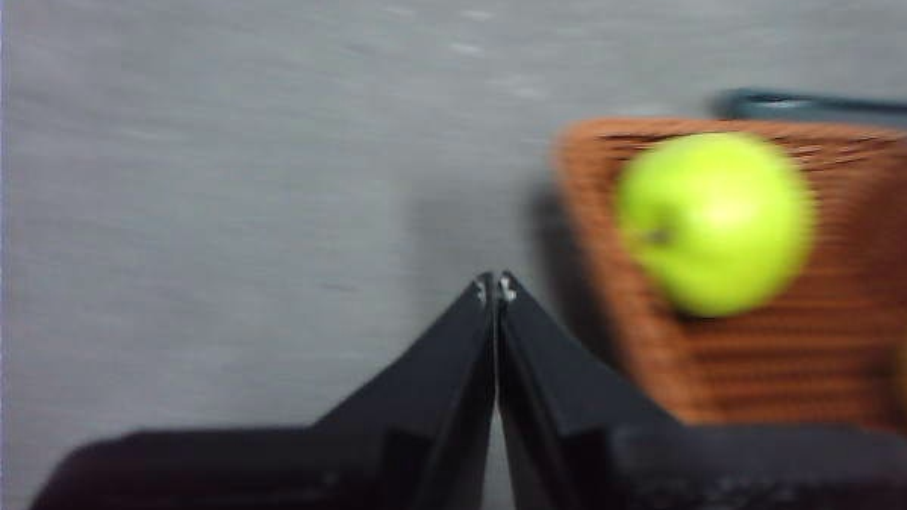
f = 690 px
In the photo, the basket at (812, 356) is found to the right of the gripper.
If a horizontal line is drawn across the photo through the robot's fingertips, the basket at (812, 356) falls below it.
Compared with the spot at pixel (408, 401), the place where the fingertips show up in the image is higher.
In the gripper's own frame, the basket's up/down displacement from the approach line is 10 centimetres down.
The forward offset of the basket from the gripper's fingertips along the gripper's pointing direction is 12 centimetres.
